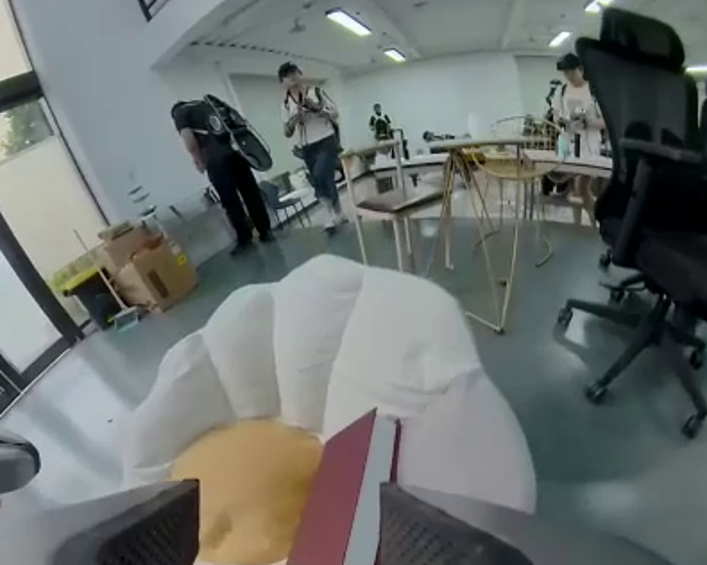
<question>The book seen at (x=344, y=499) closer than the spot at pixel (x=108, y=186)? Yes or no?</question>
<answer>yes</answer>
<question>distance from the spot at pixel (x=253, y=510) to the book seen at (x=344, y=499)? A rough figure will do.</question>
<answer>0.2m</answer>
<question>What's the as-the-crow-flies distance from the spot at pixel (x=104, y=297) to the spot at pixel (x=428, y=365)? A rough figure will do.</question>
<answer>2.7m</answer>
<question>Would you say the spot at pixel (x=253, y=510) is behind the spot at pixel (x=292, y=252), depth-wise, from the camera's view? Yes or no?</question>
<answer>no</answer>
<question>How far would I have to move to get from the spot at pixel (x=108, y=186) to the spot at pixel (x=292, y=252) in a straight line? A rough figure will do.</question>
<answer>2.0m</answer>
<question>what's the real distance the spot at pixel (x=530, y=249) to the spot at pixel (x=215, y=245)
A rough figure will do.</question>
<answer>3.0m</answer>
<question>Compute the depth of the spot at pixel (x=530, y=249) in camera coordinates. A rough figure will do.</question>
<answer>1.7m</answer>
